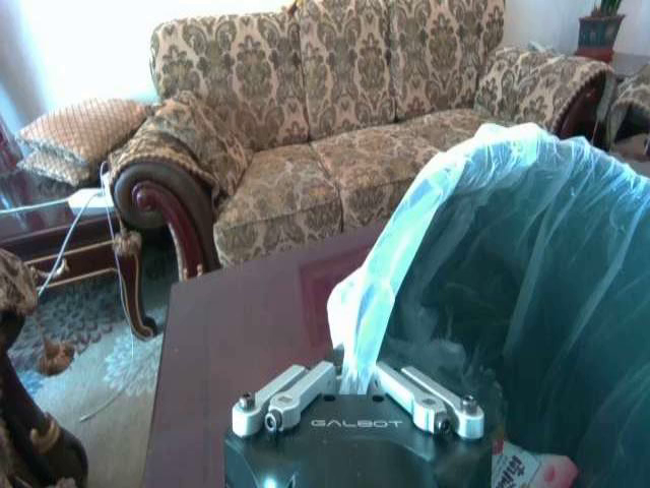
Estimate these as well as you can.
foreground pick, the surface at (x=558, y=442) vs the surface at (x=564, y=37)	The surface at (x=558, y=442).
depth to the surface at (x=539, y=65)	1.72 m.
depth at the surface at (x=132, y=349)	1.49 m.
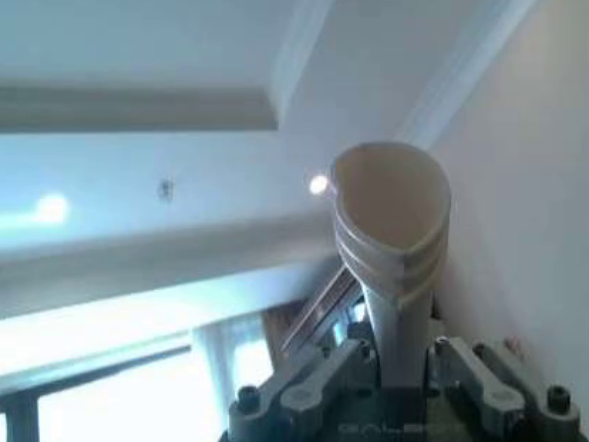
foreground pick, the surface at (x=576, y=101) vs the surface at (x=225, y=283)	The surface at (x=576, y=101).
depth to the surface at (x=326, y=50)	2.37 m.
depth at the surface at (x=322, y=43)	2.32 m.
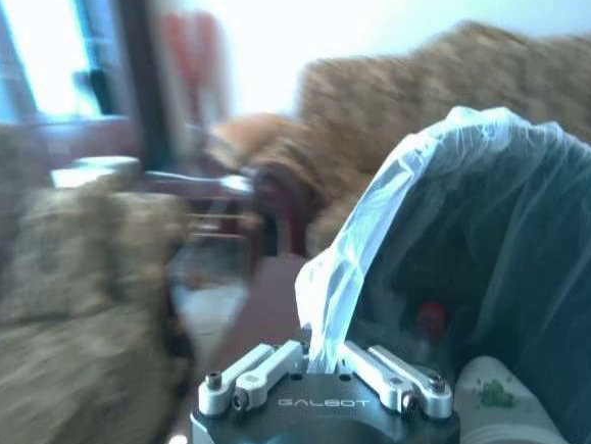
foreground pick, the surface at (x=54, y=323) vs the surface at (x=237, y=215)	The surface at (x=54, y=323).
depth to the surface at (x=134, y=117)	2.34 m.
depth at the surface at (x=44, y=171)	1.37 m.
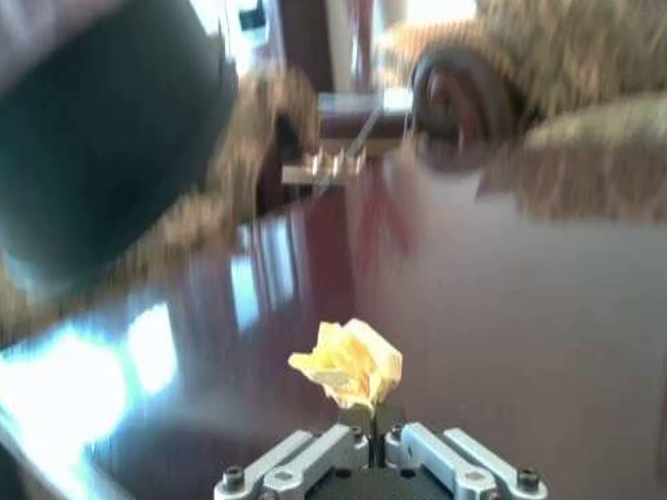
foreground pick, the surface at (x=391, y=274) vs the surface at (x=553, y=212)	The surface at (x=391, y=274).
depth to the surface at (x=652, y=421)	0.24 m.
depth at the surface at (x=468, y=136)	1.35 m.
